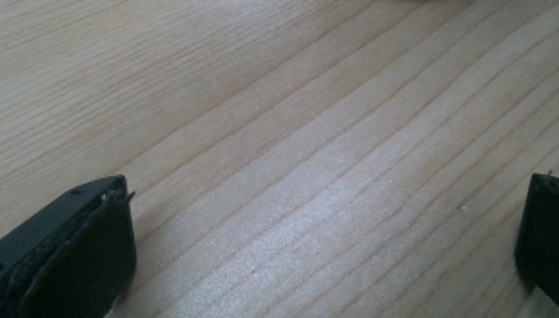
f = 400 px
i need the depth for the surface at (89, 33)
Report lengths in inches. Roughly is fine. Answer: 5
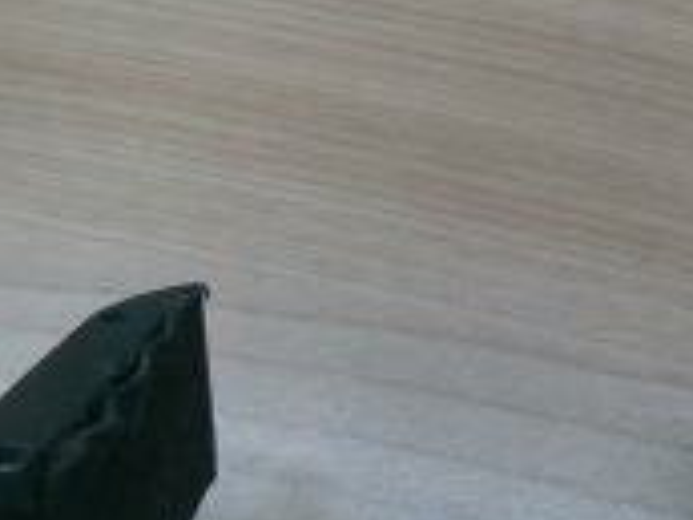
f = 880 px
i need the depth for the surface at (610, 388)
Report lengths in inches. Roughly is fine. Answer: 5
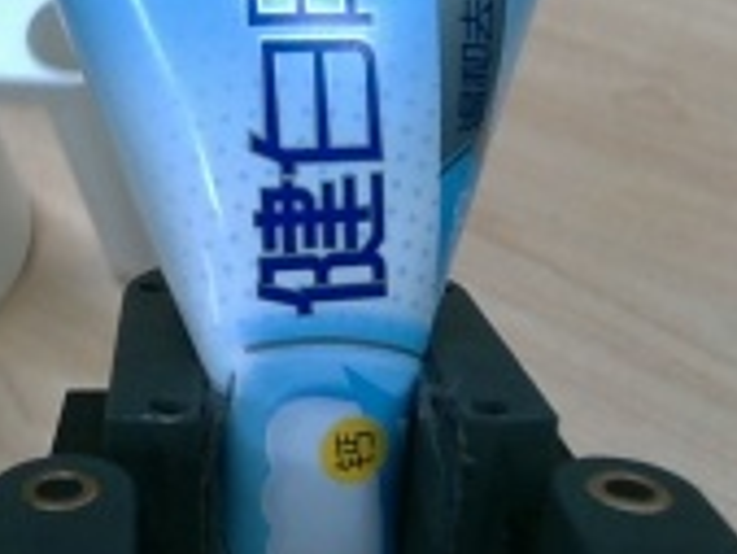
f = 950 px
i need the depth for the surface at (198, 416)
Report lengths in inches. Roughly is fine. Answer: 3
